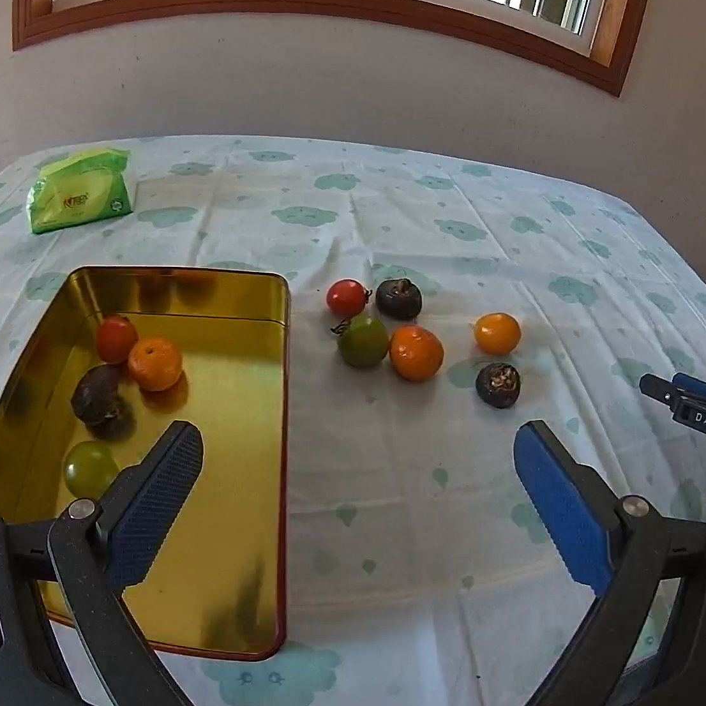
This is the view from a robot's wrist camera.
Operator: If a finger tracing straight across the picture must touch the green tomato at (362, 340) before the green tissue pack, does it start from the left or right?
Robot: right
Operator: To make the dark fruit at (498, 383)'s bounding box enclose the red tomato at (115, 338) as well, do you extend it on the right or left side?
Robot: left
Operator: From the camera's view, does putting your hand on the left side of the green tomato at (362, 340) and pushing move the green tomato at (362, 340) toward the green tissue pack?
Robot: no
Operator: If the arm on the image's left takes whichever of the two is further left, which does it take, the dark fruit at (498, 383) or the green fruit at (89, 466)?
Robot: the green fruit
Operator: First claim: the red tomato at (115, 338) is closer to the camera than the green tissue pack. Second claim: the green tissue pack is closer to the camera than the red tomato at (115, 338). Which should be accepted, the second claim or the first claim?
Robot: the first claim
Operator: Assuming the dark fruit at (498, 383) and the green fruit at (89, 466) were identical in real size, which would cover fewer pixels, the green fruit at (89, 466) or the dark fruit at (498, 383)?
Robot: the dark fruit
